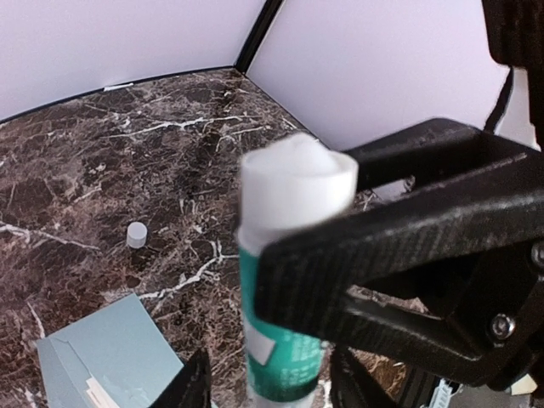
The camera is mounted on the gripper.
With only the camera's flash lighting them and equally reflective surfaces, which should I tell someone will look brighter, the cap at column 137, row 231 or the glue stick at column 299, row 184?
=> the glue stick
Turning the camera which way, left or right, would fail to move the cap at column 137, row 231 toward the centre of the frame?
=> right
Assuming identical actual sizes, which would cover more pixels: the glue stick at column 299, row 184 or the cap at column 137, row 231?
=> the glue stick
Excluding the object nearer the left edge of the view, which one remains, the glue stick at column 299, row 184 or the cap at column 137, row 231?
=> the glue stick
